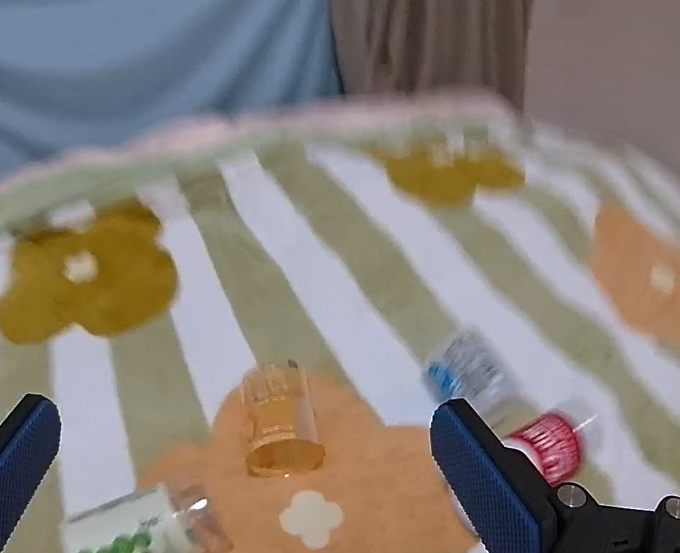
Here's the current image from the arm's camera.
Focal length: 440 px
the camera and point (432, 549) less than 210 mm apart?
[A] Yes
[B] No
[B]
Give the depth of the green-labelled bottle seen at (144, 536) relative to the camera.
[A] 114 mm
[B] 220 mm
[B]
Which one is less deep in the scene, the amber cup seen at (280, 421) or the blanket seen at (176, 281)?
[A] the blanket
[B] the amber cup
[B]
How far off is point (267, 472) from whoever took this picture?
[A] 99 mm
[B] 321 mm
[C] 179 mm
[B]
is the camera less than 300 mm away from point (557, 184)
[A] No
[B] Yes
[A]
